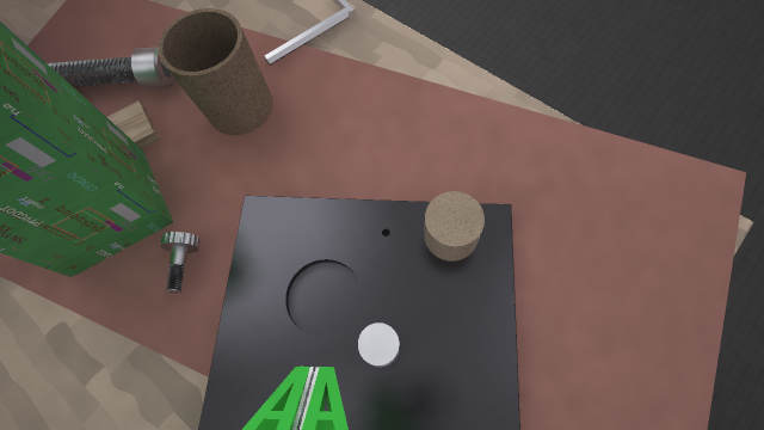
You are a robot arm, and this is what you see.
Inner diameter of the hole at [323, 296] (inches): 2 inches
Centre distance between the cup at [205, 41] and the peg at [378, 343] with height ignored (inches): 9 inches
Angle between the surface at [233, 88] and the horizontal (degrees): 89 deg
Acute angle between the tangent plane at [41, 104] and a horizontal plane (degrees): 90 deg
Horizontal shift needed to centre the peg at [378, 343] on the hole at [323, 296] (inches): 2 inches
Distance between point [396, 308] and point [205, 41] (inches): 9 inches
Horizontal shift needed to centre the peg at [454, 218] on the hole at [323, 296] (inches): 4 inches
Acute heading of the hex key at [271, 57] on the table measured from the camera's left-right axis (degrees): 36 deg
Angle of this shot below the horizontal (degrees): 68 deg
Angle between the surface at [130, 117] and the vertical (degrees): 90 deg
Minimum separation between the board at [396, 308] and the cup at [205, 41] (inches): 2 inches
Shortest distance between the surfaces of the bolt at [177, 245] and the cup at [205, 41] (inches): 3 inches
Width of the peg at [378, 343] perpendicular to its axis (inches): 1 inch
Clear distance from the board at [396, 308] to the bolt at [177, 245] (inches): 1 inch
